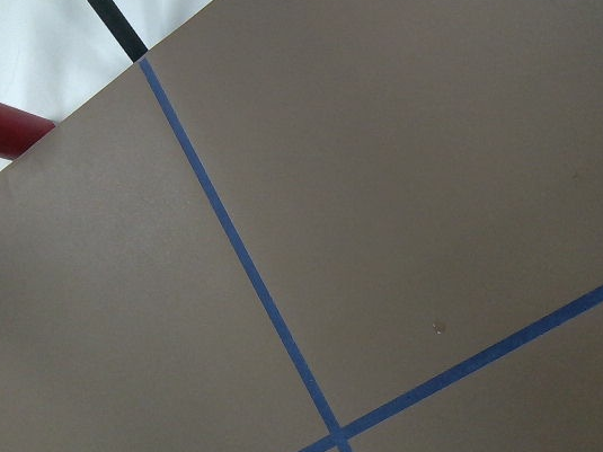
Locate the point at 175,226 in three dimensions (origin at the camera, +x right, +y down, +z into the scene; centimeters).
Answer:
(-11.8, 0.0, 49.2)

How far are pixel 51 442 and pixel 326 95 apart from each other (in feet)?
1.39

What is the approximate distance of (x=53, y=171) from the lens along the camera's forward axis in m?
0.55

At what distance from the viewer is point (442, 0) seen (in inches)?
16.86

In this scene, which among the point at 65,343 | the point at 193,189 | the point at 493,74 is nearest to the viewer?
the point at 493,74

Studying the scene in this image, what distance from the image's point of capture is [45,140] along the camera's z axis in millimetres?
555

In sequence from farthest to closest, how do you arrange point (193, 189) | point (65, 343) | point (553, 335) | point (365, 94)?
point (65, 343)
point (193, 189)
point (365, 94)
point (553, 335)

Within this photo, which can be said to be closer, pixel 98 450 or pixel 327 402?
pixel 327 402

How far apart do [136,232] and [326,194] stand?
0.19 m

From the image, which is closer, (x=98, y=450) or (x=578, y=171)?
(x=578, y=171)

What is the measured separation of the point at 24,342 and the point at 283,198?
1.022 feet

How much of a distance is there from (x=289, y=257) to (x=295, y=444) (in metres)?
0.15

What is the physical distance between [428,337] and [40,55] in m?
0.62

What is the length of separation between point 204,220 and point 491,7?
0.30 metres

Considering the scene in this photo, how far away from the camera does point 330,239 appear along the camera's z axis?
1.446ft

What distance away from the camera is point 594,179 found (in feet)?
1.24

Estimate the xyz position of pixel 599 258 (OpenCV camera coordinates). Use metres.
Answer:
(0.213, 0.023, 0.373)

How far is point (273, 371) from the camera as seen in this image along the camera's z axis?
447mm

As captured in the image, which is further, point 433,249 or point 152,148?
point 152,148

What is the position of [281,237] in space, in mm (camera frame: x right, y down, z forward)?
(-18, 10, 456)

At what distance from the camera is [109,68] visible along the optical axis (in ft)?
2.15

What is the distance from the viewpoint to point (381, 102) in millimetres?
437

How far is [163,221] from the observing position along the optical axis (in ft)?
1.63
